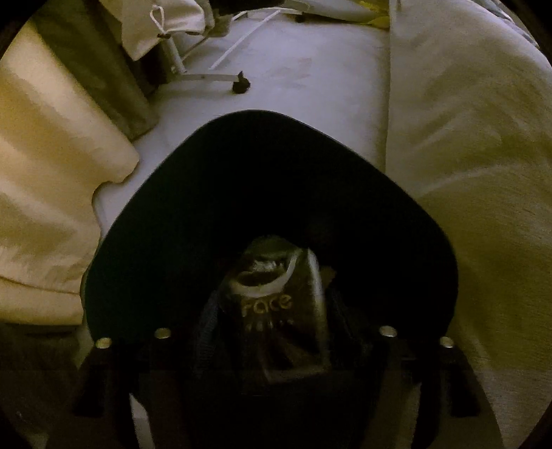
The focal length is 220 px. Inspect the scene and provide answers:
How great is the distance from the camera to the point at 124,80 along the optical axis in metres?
0.315

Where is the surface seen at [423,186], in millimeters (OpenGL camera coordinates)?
(142, 38, -172)

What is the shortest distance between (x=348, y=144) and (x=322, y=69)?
0.314m

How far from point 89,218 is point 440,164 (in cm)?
65.3

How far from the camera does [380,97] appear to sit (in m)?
0.491

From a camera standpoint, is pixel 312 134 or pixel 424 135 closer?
pixel 312 134

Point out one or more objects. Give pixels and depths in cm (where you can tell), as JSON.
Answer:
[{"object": "black trash bin", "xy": [152, 249]}, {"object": "yellow curtain", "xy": [35, 192]}, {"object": "black tissue packet", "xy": [276, 305], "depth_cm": 9.7}]

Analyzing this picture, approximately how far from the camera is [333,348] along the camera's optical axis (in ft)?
0.274

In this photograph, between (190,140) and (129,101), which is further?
(129,101)

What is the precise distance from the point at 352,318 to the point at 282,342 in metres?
0.034

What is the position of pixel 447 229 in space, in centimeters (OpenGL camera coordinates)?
(12.2, -0.3, -11.9)

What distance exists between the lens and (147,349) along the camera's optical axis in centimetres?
6.7

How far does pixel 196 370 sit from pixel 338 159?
0.457 feet

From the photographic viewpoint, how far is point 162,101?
53.2 cm

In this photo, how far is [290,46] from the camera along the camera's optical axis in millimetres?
590

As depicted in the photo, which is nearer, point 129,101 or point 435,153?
point 435,153

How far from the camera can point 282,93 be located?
0.507m

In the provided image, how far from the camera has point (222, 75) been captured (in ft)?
1.552
